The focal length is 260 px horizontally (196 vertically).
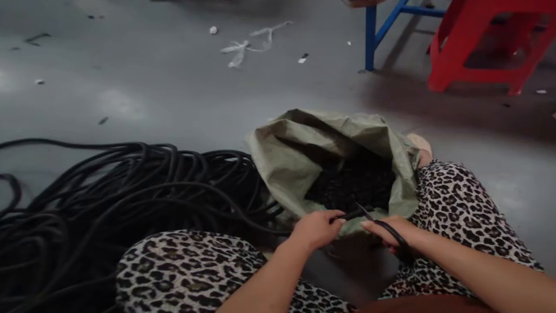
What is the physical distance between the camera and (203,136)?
1220mm

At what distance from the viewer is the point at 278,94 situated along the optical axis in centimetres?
121.4

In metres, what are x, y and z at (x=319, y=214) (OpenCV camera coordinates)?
(0.073, 0.137, 0.455)

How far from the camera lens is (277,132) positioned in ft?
2.429

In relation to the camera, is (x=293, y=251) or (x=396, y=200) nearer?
(x=293, y=251)

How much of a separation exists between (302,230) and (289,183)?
0.254 m

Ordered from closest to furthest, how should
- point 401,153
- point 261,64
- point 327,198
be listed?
point 401,153, point 327,198, point 261,64

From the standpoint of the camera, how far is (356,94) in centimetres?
108.8

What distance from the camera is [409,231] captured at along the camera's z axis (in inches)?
13.84

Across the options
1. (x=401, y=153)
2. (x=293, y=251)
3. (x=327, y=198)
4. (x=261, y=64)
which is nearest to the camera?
(x=293, y=251)

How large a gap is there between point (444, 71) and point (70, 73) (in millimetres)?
1666

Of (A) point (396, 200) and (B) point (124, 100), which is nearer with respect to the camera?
(A) point (396, 200)

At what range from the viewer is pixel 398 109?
973 millimetres

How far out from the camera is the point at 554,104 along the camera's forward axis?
0.760 m

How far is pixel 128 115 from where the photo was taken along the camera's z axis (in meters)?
1.349

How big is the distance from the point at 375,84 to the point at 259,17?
924 mm

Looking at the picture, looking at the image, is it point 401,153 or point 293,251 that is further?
point 401,153

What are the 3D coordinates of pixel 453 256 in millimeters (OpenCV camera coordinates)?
(215, 170, 277)

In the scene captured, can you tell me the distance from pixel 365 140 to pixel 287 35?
1073 mm

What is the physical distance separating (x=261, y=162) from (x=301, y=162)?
0.122m

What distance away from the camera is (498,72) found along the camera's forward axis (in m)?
0.789

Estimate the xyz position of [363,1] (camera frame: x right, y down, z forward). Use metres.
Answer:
(0.240, -0.593, 0.713)

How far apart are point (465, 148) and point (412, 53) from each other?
68.0 cm
